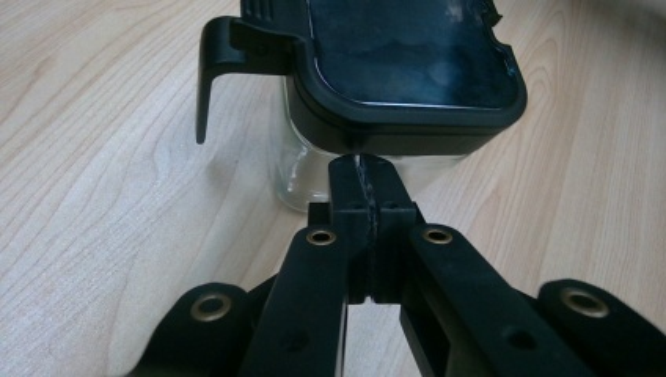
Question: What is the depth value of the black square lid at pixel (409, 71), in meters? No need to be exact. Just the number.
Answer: 0.09

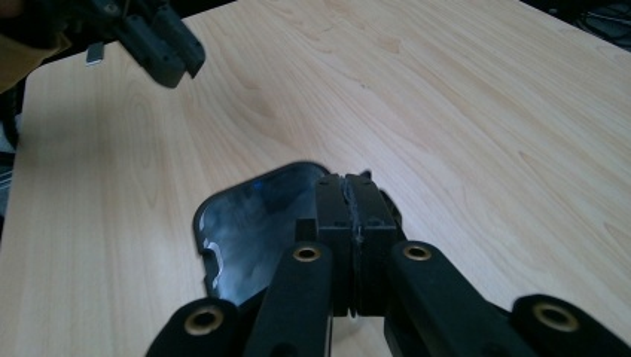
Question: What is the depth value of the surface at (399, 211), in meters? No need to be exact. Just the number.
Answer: 0.24

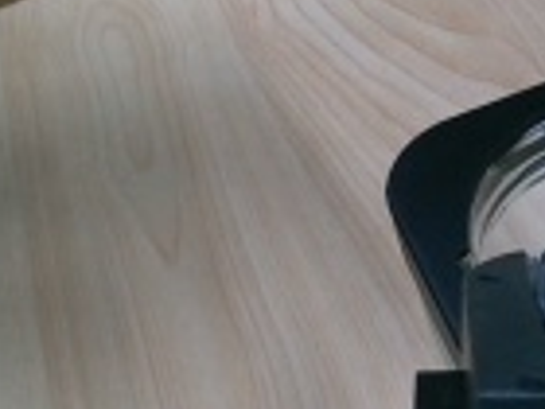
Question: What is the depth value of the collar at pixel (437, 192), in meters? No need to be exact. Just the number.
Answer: 0.14

